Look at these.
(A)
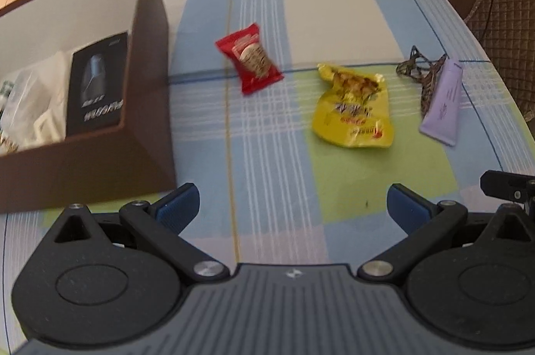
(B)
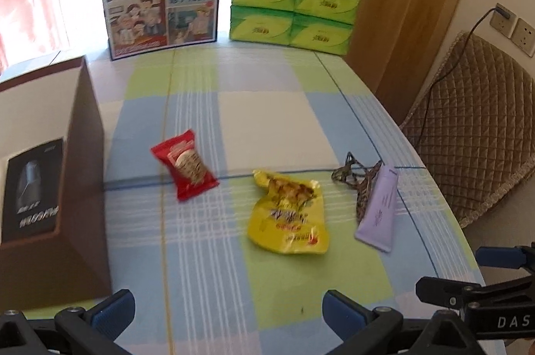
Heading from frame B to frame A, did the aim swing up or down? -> Down
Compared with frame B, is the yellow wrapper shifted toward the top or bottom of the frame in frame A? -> Top
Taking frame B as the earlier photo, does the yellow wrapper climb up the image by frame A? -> Yes
